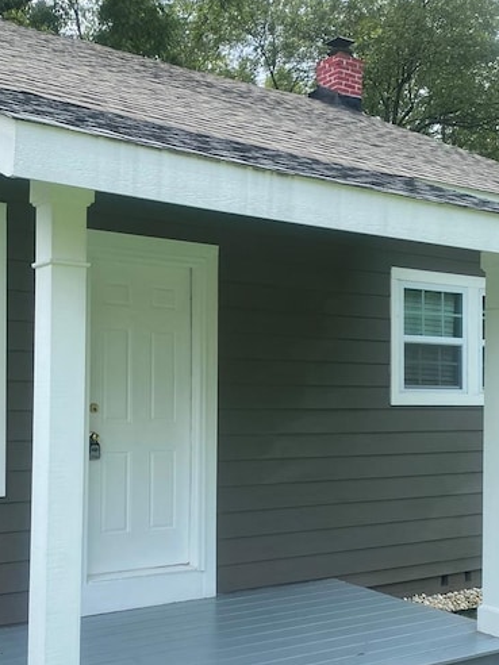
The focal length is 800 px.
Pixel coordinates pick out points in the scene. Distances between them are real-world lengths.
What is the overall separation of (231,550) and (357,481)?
1.13m

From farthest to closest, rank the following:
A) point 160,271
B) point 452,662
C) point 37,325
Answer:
point 160,271, point 452,662, point 37,325

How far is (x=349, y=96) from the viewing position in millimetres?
8240

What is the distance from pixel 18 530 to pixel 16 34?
3.48 m

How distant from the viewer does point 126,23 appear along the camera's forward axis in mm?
13148

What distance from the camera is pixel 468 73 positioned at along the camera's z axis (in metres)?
19.7

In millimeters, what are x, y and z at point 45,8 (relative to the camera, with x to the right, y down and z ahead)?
(-3496, -5506, 13982)

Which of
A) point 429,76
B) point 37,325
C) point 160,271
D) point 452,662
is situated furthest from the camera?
point 429,76

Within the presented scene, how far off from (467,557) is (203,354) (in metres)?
2.89

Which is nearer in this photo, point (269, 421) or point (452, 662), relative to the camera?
point (452, 662)

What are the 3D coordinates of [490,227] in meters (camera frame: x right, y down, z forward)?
(1.15, -0.49, 3.96)

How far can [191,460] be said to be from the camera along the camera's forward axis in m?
4.79

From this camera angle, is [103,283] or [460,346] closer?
[103,283]

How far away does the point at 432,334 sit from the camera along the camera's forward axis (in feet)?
20.0

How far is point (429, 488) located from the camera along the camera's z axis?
5958 mm

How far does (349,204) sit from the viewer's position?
3450 millimetres

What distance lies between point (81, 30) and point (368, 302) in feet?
39.9

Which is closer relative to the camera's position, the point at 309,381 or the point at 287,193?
the point at 287,193

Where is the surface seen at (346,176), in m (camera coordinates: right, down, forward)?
(0.42, -0.68, 3.62)

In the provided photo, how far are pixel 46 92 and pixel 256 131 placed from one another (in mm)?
1356

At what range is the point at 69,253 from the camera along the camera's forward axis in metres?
2.90

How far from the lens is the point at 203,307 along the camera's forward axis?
15.9 ft

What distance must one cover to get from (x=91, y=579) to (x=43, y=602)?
5.23ft
